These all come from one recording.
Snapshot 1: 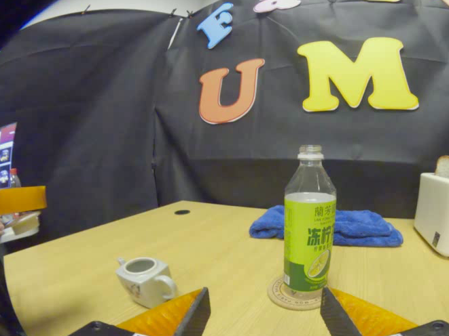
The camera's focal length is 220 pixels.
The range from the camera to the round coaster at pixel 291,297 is 22.6 centimeters.
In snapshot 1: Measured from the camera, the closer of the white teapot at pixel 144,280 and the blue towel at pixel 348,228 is the white teapot.
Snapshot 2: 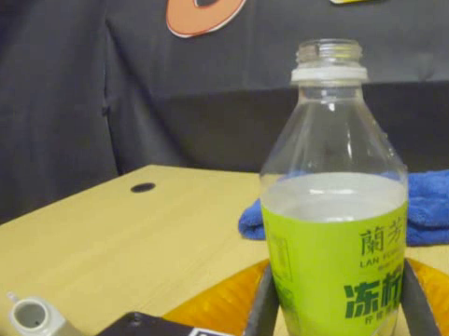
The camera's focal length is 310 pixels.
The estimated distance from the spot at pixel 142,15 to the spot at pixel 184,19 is 26.1 centimeters.
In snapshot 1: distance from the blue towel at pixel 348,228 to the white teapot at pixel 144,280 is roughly 39.8 centimeters
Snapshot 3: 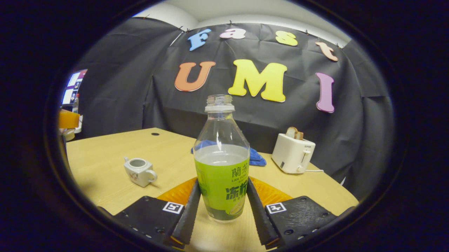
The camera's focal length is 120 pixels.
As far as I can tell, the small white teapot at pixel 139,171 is 18.1 centimeters from the camera.
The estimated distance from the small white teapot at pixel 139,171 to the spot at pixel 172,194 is 18.1 centimeters.
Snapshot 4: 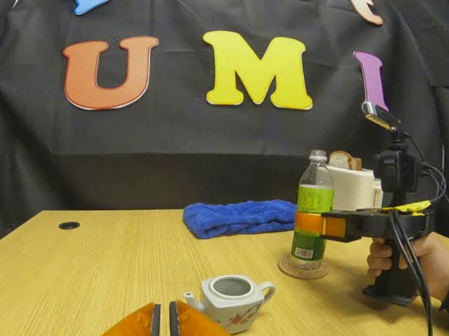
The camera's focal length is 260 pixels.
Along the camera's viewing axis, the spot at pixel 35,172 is 59.7 centimeters out.
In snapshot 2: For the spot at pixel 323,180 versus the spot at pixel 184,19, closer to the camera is the spot at pixel 323,180.
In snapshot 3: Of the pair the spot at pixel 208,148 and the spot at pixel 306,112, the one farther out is the spot at pixel 306,112.
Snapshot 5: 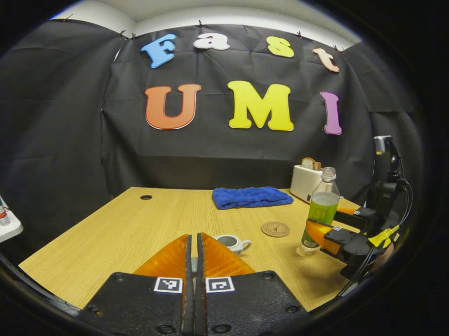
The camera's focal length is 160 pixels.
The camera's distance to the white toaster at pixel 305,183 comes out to 61.1 centimeters.
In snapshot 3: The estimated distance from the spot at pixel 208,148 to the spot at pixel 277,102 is 61.8 centimeters.
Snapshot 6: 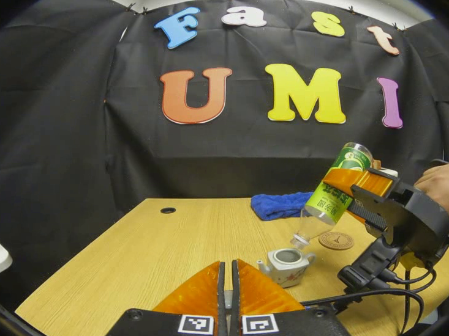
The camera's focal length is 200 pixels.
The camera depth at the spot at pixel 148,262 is 30.3 centimeters.
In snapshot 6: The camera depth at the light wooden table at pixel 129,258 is 30.6 centimeters.
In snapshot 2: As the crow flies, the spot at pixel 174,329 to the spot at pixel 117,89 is 105.4 centimeters.
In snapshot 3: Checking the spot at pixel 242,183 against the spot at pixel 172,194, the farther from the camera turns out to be the spot at pixel 242,183.
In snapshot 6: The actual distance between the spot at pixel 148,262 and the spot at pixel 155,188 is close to 49.0 centimeters.
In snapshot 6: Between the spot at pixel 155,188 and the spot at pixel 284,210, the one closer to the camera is the spot at pixel 284,210.
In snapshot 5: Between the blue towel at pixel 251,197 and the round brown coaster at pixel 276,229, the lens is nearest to the round brown coaster.
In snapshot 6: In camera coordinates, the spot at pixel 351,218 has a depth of 48.4 centimeters.
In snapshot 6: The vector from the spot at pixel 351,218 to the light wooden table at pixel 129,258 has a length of 60.0 centimeters.
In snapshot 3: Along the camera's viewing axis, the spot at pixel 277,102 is 59.2 centimeters out.
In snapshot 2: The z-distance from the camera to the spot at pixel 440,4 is 30.6 centimeters.
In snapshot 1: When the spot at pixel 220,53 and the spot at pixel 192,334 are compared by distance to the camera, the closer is the spot at pixel 192,334.
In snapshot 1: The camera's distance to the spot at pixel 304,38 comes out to 65.4 centimeters.
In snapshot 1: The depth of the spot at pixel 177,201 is 110.2 centimeters.
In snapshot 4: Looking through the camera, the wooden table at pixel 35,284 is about 23.5 centimeters away.
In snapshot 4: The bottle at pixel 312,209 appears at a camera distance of 35.3 centimeters.
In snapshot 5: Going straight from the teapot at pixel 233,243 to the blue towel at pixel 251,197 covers 30.5 centimeters.
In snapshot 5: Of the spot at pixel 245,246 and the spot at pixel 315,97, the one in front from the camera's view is the spot at pixel 245,246.
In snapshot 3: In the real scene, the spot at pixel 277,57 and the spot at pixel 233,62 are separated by 33.1 centimeters, point to point.
